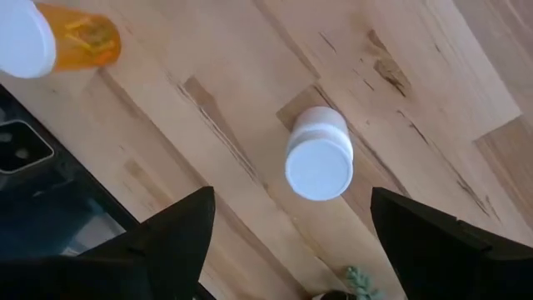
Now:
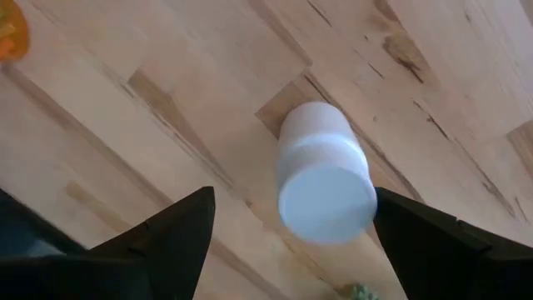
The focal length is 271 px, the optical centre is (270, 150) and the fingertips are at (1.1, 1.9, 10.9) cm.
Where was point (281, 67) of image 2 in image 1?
[297, 79]
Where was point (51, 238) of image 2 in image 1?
[108, 206]
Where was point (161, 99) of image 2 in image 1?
[206, 98]
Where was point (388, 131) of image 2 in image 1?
[378, 133]
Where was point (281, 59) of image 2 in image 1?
[298, 73]
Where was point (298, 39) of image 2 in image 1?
[311, 60]
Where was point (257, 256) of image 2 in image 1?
[270, 234]
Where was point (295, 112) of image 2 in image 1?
[305, 113]
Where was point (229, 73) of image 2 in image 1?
[258, 82]
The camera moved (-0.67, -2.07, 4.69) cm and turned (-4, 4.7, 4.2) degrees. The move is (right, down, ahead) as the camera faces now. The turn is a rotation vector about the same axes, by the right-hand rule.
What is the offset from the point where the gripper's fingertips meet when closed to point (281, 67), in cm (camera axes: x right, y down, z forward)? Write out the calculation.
Match in image 1: (297, 79)
Lens distortion: small
Without the rotation = (297, 79) rotated by (4, -4.7, -4.2) degrees = (269, 58)
Shift in x = 269 - 281 = -12 px
Pixels from centre = 269 - 270 = -1 px
Depth = (focal length × move right - pixels from centre × move ahead) / shift = (271 × (-0.67) - (-1) × 4.69) / (-12) = (-181.57 - (-4.69)) / (-12) = -176.88 / (-12) = 14.7 cm
Right of the camera = (x - centre x) × depth / focal length = (281 - 270) × 14.7 / 271 = 0.6 cm
Down from the camera = (y - centre y) × depth / focal length = (67 - 150) × 14.7 / 271 = -4.5 cm
From the fingertips = (right, down, depth) - fingertips = (0.6, -4.5, 14.7) - (1.1, 1.9, 10.9) = (-0.5, -6.4, 3.8) cm
Between the fingers? no
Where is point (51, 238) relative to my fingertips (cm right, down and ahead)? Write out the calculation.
Match in image 1: (108, 206)
Lens distortion: small
Without the rotation = (108, 206) rotated by (4, -4.7, -4.2) degrees = (83, 202)
Shift in y = 202 - 238 = -36 px
Pixels from centre = 202 - 150 = 52 px
Depth = (focal length × move down - pixels from centre × move ahead) / shift = (271 × (-2.07) - 52 × 4.69) / (-36) = (-560.97 - 243.88) / (-36) = -804.85 / (-36) = 22.4 cm
Right of the camera ≈ -18.4 cm
Down from the camera ≈ 7.4 cm
From the fingertips = (right, down, depth) - fingertips = (-18.4, 7.4, 22.4) - (1.1, 1.9, 10.9) = (-19.5, 5.5, 11.5) cm
Between the fingers? no
